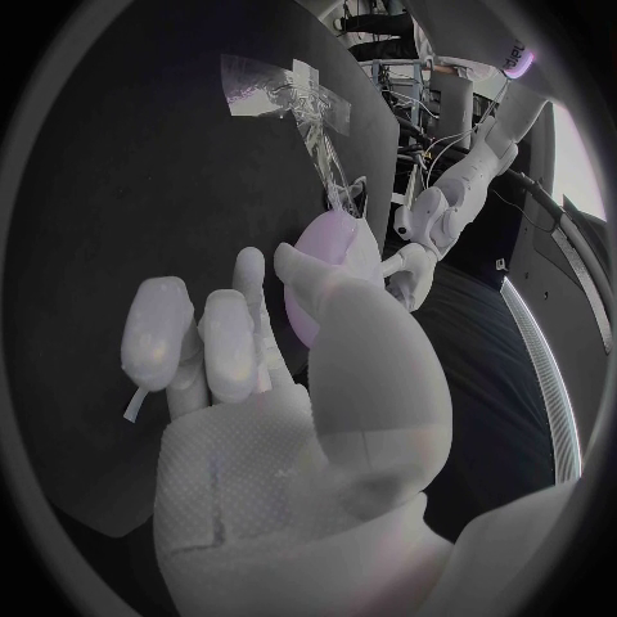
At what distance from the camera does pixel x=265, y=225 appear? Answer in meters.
I'd say 0.229 meters.

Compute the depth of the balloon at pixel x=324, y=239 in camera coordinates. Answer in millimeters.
About 209 millimeters.

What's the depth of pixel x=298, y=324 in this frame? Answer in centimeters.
Close to 26.4 centimeters.

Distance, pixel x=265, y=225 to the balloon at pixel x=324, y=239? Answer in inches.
Approximately 3.4 inches.

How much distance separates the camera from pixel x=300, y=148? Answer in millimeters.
Estimated at 223 millimeters.

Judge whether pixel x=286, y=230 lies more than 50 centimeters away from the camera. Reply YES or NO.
NO

